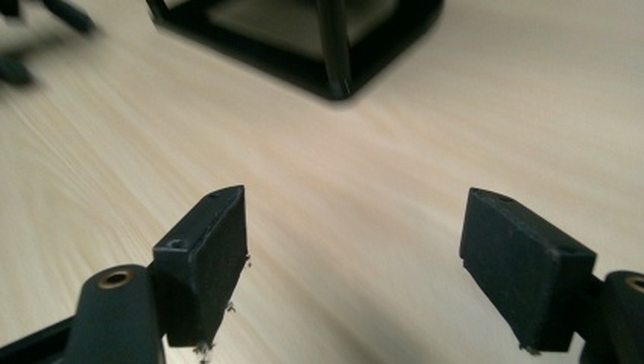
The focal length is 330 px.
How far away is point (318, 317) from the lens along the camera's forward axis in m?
0.144

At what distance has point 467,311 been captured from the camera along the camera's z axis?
136 mm

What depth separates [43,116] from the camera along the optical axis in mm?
274

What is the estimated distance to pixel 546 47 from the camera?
233mm

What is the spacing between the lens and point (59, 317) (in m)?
0.159

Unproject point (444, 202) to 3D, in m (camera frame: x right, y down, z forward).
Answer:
(0.063, 0.011, 0.169)

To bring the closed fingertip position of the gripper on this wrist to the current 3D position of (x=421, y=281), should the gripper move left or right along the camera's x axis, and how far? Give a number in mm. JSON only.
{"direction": "right", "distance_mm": 36}

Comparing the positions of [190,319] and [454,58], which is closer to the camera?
[190,319]

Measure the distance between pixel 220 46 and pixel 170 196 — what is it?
0.152 m

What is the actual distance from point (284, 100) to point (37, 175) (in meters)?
0.179

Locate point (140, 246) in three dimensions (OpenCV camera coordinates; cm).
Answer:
(-9.9, 3.5, 17.9)

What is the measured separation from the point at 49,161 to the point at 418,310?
264 mm

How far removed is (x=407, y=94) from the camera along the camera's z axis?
0.734 ft

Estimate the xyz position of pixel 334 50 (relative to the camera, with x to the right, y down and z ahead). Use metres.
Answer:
(0.008, -0.081, 0.203)

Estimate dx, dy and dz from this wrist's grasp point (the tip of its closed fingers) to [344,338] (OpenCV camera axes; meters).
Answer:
(0.001, 0.059, 0.025)

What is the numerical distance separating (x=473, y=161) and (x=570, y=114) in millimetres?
69

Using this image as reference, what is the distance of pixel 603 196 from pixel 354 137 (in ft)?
0.426

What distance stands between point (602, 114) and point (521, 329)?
0.586 feet

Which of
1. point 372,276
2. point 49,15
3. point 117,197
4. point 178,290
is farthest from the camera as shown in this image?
point 49,15

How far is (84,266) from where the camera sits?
175 mm

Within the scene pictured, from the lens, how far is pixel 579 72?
0.212 meters

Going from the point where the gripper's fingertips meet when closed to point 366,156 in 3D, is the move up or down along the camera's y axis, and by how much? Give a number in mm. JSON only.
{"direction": "up", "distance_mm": 21}

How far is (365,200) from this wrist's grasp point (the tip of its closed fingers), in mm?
66

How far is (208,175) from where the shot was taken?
0.205 metres

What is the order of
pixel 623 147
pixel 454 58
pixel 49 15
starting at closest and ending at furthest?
pixel 623 147
pixel 454 58
pixel 49 15

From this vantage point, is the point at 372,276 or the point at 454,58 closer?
the point at 372,276

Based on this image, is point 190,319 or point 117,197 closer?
point 190,319
